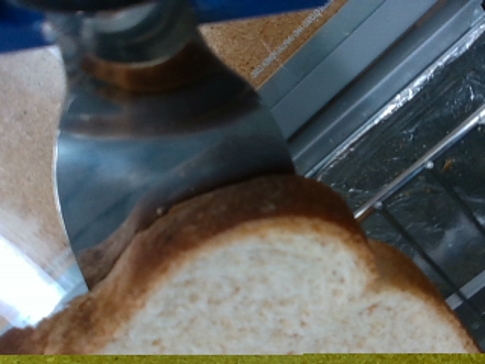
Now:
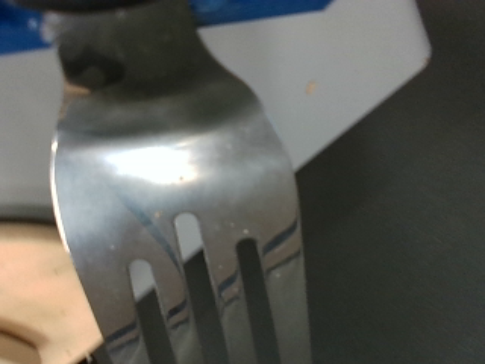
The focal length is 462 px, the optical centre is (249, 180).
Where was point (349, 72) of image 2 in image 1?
out of view
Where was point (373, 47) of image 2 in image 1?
out of view
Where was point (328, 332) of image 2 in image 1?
out of view
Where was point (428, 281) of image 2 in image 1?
out of view
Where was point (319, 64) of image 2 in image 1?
out of view
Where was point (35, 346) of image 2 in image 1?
out of view
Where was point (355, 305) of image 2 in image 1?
out of view
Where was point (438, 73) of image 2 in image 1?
out of view
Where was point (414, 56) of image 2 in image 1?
out of view
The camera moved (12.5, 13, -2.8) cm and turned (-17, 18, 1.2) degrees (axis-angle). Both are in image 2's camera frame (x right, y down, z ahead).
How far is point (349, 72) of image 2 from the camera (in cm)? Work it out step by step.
In image 1: out of view, so can't triangulate
Estimated depth ≈ 21.4 cm
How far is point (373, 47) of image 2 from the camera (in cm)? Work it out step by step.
In image 1: out of view, so can't triangulate
Estimated depth ≈ 21.1 cm
